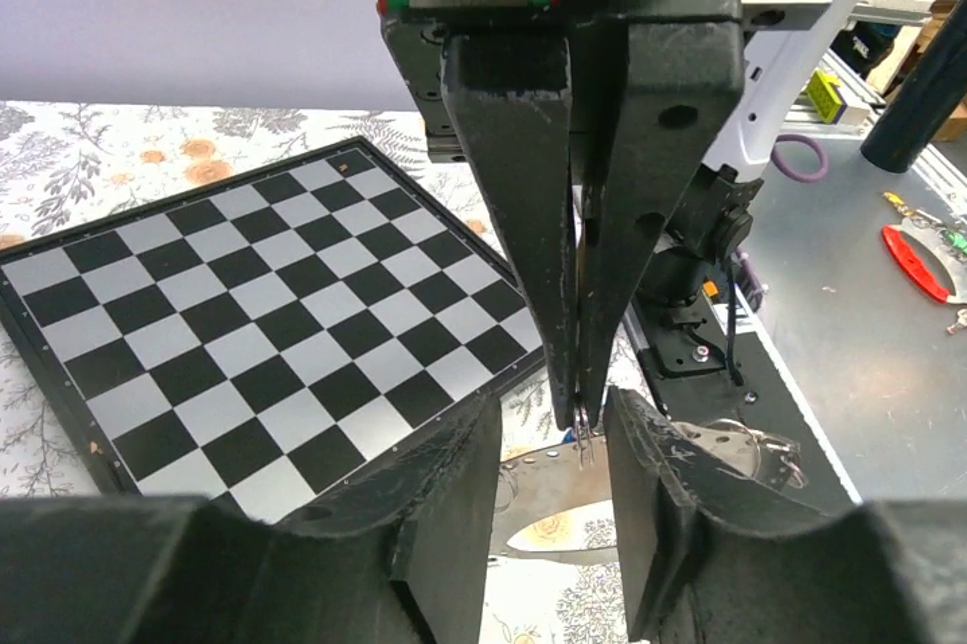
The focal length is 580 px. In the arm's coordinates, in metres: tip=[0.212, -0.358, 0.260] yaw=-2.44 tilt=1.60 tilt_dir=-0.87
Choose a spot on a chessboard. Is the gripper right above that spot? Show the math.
Chessboard: pixel (254, 326)
Where the gripper would land: (488, 636)
Error right in the image ≈ -0.185 m
Error up in the image ≈ 0.192 m
Image right, in the arm's axes = (cos(yaw), sin(yaw)) = (cos(-2.44), sin(-2.44)) = (-0.764, -0.645)
Image up, in the arm's axes = (-sin(yaw), cos(yaw)) = (0.645, -0.764)
Move = error right × image right + error up × image up = -0.185 × (-0.764, -0.645) + 0.192 × (0.645, -0.764) = (0.265, -0.027) m
Target = tip + move = (0.212, -0.358) + (0.265, -0.027) = (0.477, -0.385) m
Distance to move = √(0.265² + (-0.027)²) = 0.266 m
Lined up (within 0.02 m)? 0.266 ≥ 0.02, so no
